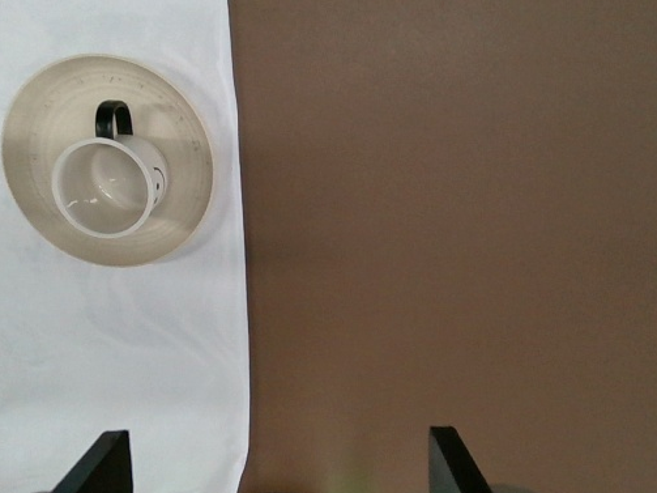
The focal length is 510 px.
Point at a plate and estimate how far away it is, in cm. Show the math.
Position in the image: (51, 114)
Edges: (3, 160), (212, 160)
Span in the image = 212 - 3 = 209 px
Real span ~ 22.3 cm
Distance from the camera = focal length * real span / span in the image = 510 * 22.3 / 209 = 54.4 cm
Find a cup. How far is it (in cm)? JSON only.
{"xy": [109, 175], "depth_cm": 55.7}
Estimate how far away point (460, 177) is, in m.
0.561
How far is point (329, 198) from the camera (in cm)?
56.8
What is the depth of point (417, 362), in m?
0.631
